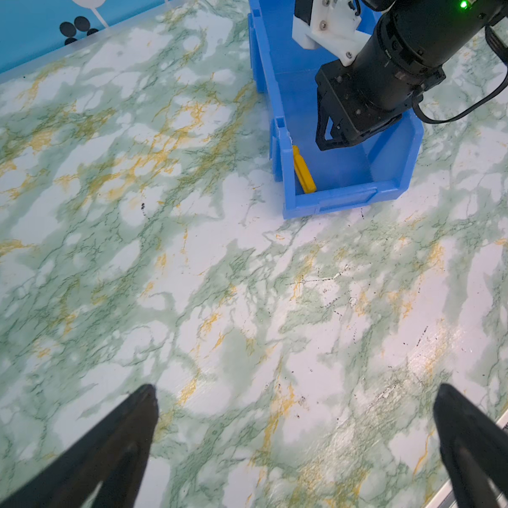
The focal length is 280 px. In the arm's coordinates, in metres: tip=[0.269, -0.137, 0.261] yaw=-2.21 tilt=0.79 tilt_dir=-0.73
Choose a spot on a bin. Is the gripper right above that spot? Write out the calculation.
Bin: at (336, 200)
Spot straight below the gripper: (269, 356)
Offset right in the picture ≈ 0.075 m
Offset up in the picture ≈ 0.162 m
Picture right, in the arm's axes = (cos(yaw), sin(yaw)) = (cos(-2.21), sin(-2.21)) = (-0.597, -0.803)
Picture up, in the arm's axes = (-sin(yaw), cos(yaw)) = (0.803, -0.597)
Move = offset right × picture right + offset up × picture up = 0.075 × (-0.597, -0.803) + 0.162 × (0.803, -0.597) = (0.085, -0.157) m
New position = tip + move = (0.269, -0.137) + (0.085, -0.157) = (0.354, -0.294) m
Length of the move = √(0.085² + (-0.157)²) = 0.179 m
Lined up (within 0.02 m)? 0.179 ≥ 0.02, so no
